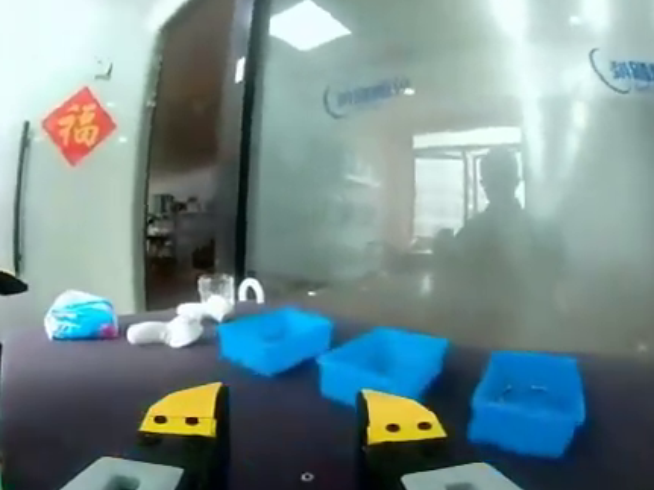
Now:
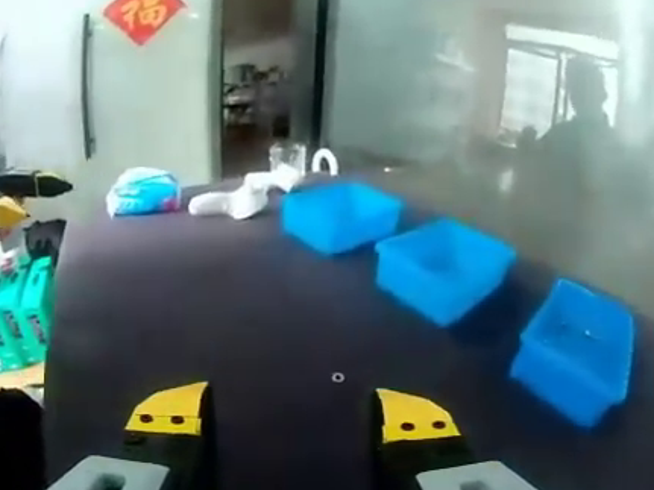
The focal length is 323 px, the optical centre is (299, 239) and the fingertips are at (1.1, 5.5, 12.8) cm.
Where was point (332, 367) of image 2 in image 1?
[299, 469]
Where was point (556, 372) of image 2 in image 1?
[513, 420]
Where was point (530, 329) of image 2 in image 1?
[479, 393]
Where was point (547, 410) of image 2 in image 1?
[512, 456]
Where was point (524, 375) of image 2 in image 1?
[482, 437]
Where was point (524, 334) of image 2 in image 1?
[474, 399]
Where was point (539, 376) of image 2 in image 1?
[498, 432]
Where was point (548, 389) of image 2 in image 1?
[509, 440]
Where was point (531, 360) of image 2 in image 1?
[487, 419]
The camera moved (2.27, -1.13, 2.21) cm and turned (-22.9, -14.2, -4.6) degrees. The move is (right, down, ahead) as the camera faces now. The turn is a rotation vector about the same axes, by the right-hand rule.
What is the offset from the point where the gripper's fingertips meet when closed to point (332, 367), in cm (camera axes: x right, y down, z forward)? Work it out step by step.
In image 1: (299, 469)
Lens distortion: too large to triangulate
Estimated depth ≈ 25.6 cm
Right of the camera ≈ 2.7 cm
Down from the camera ≈ 10.9 cm
Offset = (right, down, depth) − fingertips = (2.7, 10.9, 25.6) − (1.1, 5.5, 12.8) = (1.6, 5.4, 12.8) cm
Would closing now pinch that exact spot? no
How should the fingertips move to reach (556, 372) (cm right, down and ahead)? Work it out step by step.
In image 1: (513, 420)
Lens distortion: too large to triangulate
Estimated depth ≈ 19.0 cm
Right of the camera ≈ 21.6 cm
Down from the camera ≈ 11.2 cm
Offset = (right, down, depth) − fingertips = (21.6, 11.2, 19.0) − (1.1, 5.5, 12.8) = (20.5, 5.7, 6.2) cm
Would closing now pinch that exact spot? no
